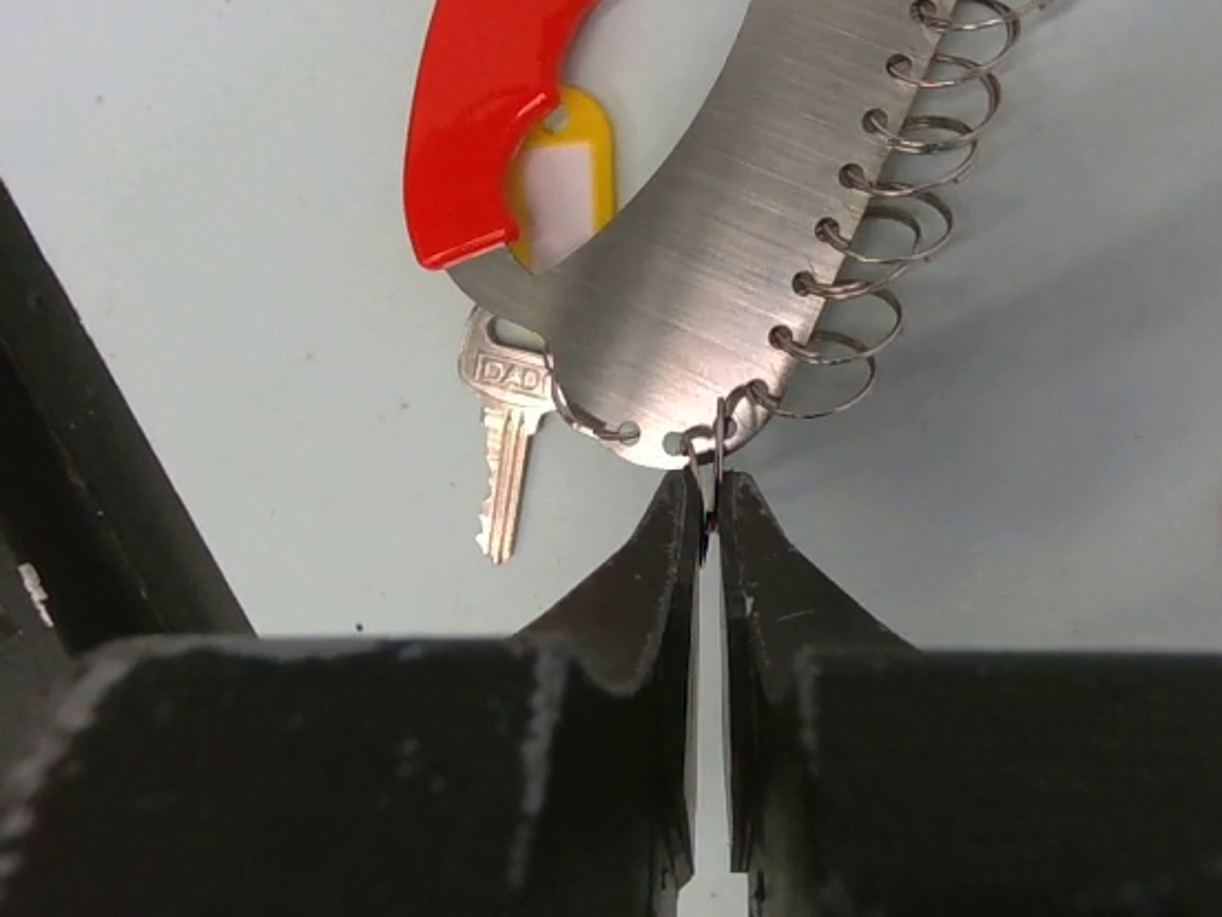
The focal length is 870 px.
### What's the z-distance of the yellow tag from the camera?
I'd say 6.4 inches.

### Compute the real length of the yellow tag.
Approximately 1.2 inches.

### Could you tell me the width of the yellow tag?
Probably around 0.8 inches.

